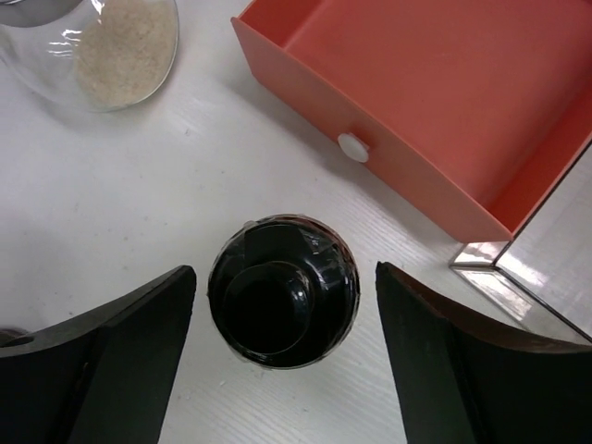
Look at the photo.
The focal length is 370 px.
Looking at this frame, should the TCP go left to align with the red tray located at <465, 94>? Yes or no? No.
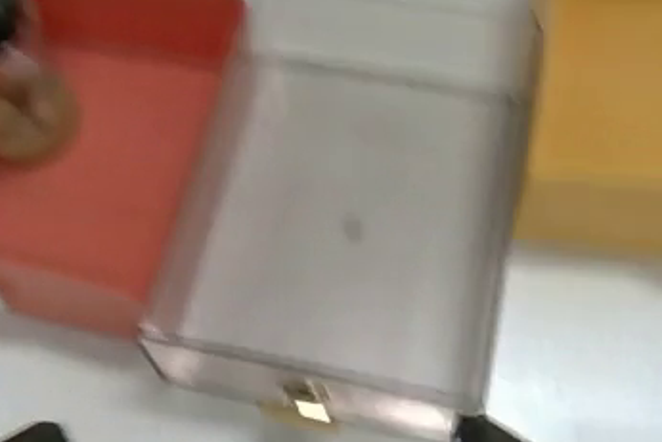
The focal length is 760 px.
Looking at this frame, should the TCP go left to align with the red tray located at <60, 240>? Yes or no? Yes.
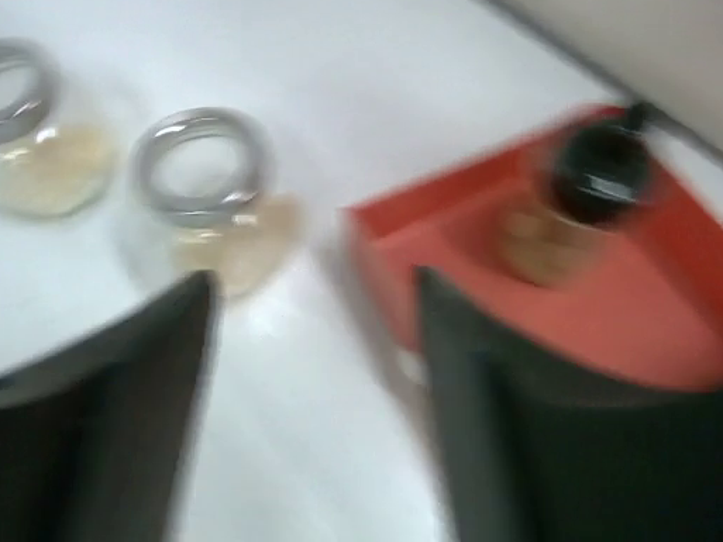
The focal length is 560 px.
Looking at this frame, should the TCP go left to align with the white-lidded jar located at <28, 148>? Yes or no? Yes.
